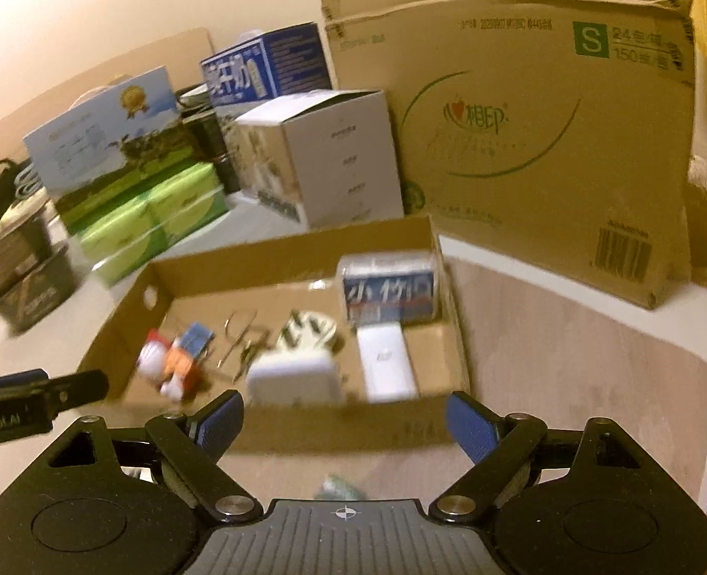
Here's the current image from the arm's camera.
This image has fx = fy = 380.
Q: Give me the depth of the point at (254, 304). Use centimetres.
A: 40.3 cm.
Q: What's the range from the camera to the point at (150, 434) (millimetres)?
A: 77 mm.
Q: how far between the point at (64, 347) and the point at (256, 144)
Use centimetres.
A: 38.8 cm.
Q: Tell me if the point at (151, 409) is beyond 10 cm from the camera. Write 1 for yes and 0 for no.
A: 1
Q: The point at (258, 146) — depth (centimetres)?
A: 37.6 cm.
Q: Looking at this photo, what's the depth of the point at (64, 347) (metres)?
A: 0.417 m.
